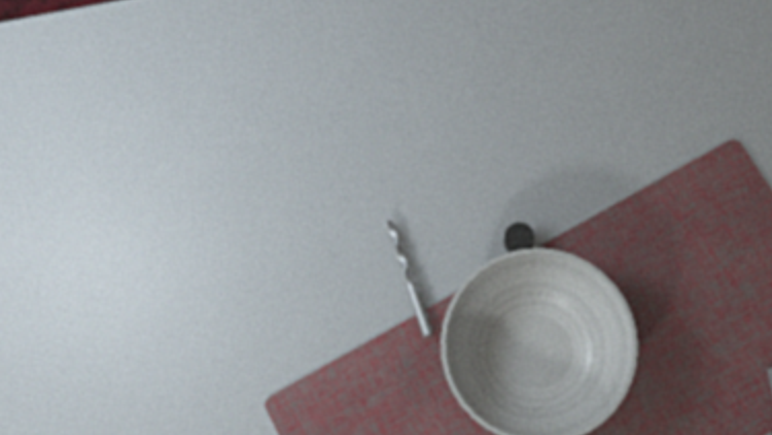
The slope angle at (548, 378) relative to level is 1°.
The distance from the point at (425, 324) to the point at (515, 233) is 4 inches.
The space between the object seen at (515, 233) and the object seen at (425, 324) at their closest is 3 inches.
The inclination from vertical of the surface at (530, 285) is 44°.
